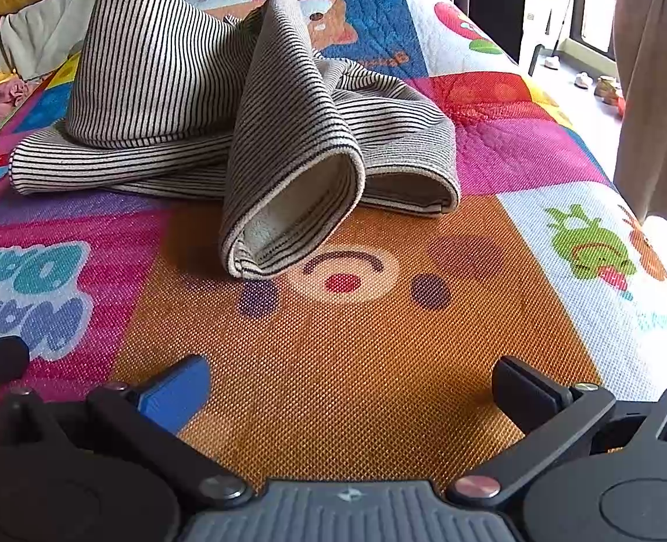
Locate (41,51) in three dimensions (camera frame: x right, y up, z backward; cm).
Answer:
(-99.8, 72.9, -108.2)

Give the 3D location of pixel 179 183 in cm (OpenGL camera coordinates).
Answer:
(-9.5, 5.3, -25.0)

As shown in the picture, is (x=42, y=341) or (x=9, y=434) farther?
(x=42, y=341)

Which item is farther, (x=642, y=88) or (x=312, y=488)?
(x=642, y=88)

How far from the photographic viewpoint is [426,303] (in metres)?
0.178

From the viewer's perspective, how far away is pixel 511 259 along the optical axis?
0.649 feet

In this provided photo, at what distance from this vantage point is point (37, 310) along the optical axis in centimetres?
17.8

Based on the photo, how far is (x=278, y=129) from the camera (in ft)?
0.557

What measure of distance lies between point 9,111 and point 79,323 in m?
0.937

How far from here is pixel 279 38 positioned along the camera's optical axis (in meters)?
0.192

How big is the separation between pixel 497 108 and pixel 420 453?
0.319 metres

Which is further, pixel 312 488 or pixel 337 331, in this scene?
pixel 337 331

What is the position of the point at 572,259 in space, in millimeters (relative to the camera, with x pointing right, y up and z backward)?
(122, 6, -198)

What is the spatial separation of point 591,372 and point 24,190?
0.342m

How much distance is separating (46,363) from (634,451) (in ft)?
0.663

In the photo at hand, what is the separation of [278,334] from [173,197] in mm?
128

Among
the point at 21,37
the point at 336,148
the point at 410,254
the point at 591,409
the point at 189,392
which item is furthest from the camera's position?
the point at 21,37

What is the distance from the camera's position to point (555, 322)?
0.547 ft

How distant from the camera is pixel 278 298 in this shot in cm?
18.1

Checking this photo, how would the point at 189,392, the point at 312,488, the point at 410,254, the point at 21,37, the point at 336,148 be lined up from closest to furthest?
the point at 312,488, the point at 189,392, the point at 336,148, the point at 410,254, the point at 21,37

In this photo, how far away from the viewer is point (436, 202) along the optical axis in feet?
0.722

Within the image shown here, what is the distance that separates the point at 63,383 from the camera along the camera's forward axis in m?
0.148

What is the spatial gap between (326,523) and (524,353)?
128 mm
